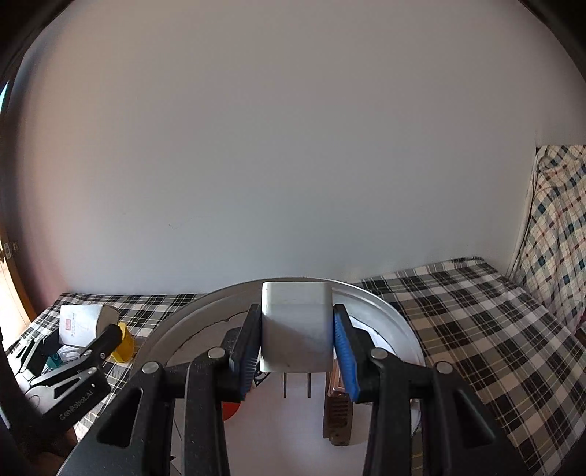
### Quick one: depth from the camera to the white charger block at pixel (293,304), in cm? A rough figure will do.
approx. 11 centimetres

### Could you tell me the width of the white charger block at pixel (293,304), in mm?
approx. 34 millimetres

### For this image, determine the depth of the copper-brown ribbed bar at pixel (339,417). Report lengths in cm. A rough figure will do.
approx. 14 centimetres

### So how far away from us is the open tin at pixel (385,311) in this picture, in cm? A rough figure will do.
approx. 22 centimetres

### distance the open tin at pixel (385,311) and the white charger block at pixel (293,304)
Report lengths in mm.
approx. 151 millimetres

